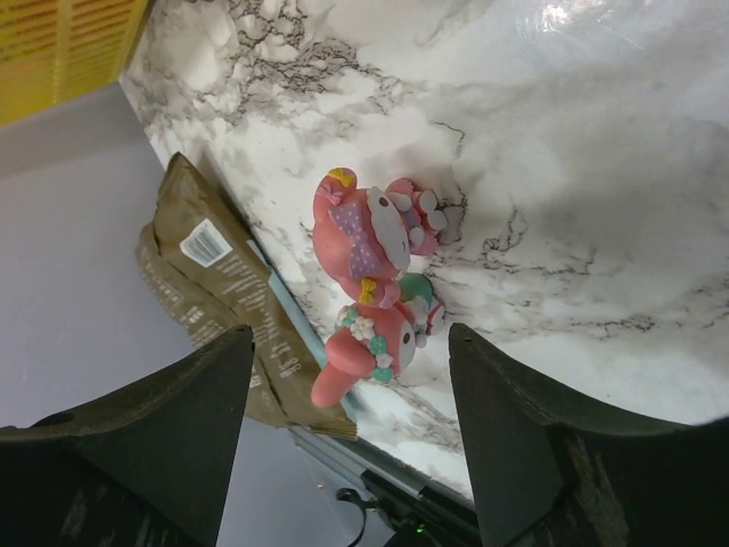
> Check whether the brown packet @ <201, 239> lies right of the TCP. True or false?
false
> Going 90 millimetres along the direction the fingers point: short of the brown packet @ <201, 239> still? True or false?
true
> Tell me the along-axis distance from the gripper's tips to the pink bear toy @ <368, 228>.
It's 4.2 centimetres.
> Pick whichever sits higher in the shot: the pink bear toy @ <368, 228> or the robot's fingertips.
The pink bear toy @ <368, 228> is higher in the shot.
